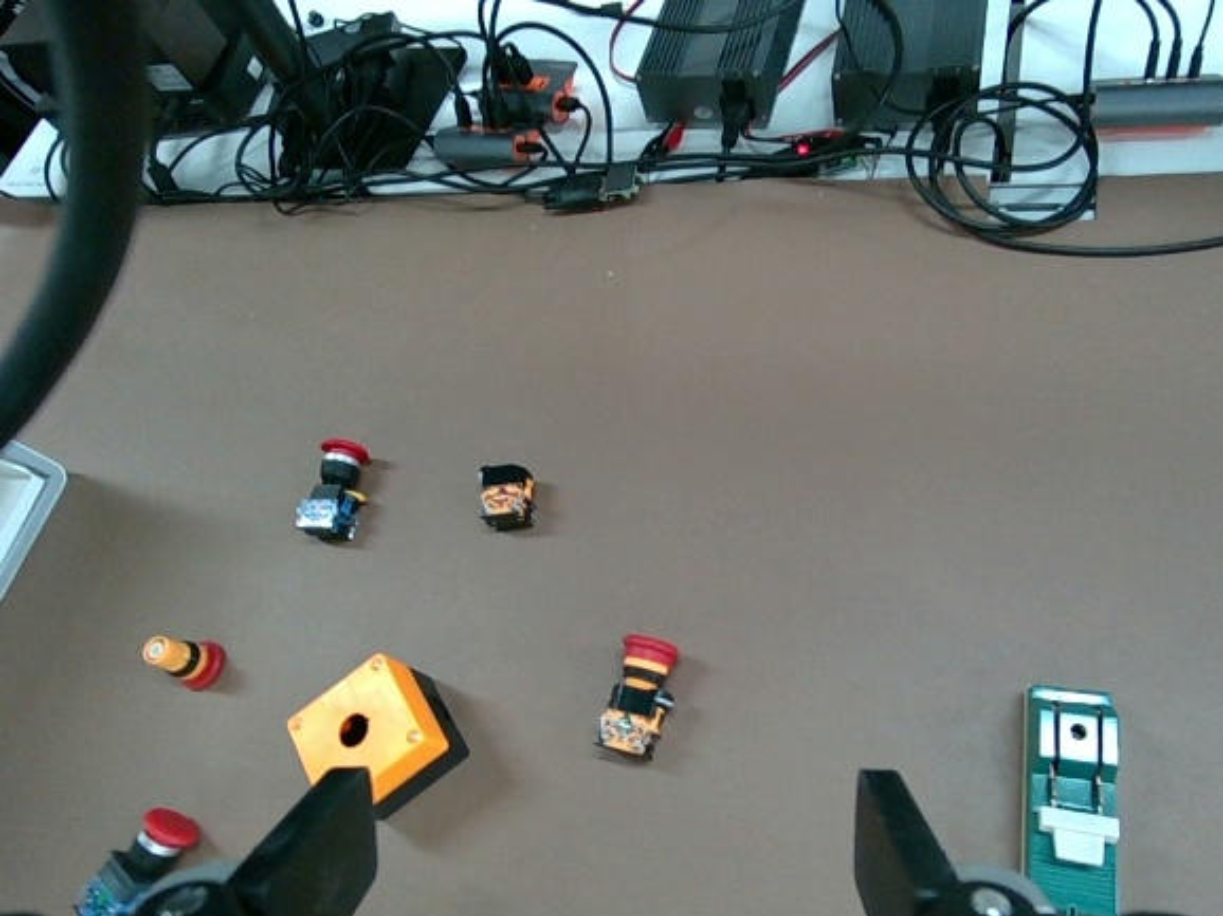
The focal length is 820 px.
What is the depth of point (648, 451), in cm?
63.1
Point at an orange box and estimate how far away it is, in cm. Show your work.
Pixel: (384, 720)
Endpoints: (337, 685), (417, 792)
Apparent span = sqrt((417 - 337)^2 + (792 - 685)^2) = 134 px
Real span: about 8.8 cm
Depth = focal length * real span / apparent span = 820 * 8.8 / 134 = 53.9 cm
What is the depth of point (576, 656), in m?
0.58
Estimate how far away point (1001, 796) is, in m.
0.48
